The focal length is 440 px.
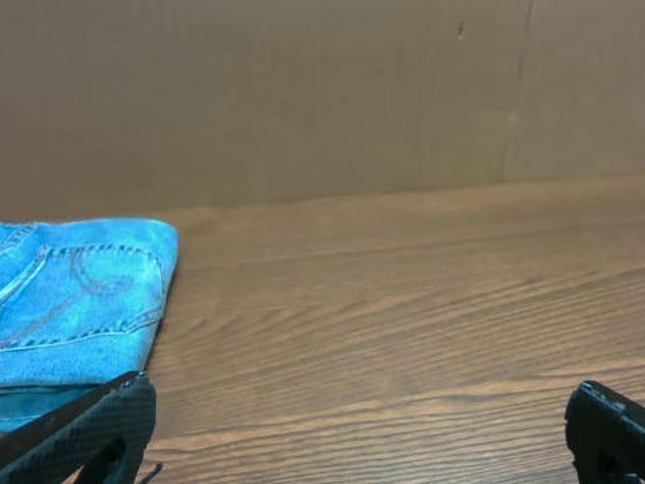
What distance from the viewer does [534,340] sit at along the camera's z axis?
351 millimetres

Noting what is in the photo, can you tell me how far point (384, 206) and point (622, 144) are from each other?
1.342 ft

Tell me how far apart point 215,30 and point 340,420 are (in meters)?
0.445

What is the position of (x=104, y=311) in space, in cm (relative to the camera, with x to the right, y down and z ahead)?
(-16.6, 5.3, 35.0)

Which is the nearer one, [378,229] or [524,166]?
[378,229]

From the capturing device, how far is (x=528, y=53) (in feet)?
1.855

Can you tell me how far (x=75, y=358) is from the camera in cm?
30.2

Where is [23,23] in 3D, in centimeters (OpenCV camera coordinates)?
(-31.5, -23.2, 49.2)

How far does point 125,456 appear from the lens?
0.089 meters

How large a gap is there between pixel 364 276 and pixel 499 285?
0.135 metres

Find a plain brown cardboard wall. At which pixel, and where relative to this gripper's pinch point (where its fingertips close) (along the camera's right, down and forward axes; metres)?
(337,94), offset (0.013, -0.224, 0.469)

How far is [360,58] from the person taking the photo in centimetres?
54.5

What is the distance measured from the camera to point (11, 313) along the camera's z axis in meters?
0.354

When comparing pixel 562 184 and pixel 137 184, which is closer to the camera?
pixel 137 184

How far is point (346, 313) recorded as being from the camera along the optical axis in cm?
39.5

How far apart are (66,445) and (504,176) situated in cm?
67.5

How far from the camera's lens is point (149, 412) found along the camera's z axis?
0.324ft

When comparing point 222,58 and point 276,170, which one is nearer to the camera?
point 222,58
